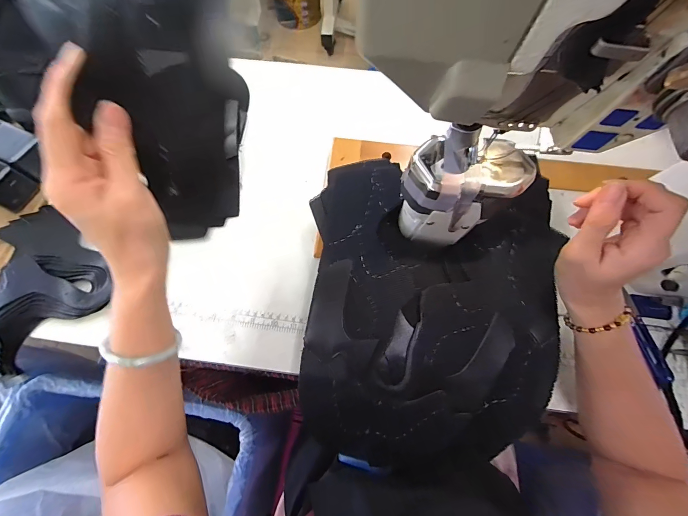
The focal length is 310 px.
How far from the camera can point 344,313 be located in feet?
1.058

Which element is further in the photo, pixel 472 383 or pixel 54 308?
pixel 54 308

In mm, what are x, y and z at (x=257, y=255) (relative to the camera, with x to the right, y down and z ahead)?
(-127, -3, 454)

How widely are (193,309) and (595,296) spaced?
0.443 metres

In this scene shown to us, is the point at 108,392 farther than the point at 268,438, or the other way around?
the point at 268,438

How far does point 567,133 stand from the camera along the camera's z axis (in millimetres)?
169

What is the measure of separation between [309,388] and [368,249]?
159 millimetres

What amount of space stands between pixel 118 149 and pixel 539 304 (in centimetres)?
39.4

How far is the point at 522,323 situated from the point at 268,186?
0.388 metres

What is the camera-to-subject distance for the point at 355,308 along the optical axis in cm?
32.4

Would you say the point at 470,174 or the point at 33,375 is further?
the point at 33,375

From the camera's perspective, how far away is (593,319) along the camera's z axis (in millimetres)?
290

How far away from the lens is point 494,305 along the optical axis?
0.326 m

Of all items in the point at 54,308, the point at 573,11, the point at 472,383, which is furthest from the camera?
the point at 54,308

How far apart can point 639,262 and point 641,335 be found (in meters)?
0.252

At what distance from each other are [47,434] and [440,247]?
77.5 centimetres

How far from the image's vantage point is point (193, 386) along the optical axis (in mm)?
441

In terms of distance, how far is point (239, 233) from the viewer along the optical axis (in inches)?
18.06

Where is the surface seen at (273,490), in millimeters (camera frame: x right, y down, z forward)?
(-136, 446, 592)

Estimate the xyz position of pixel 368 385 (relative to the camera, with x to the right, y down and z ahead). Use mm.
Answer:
(24, 127, 309)

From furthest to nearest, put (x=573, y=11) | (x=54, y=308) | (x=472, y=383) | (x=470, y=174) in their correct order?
(x=54, y=308) → (x=472, y=383) → (x=470, y=174) → (x=573, y=11)

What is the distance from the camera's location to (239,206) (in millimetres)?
468

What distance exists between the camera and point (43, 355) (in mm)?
574
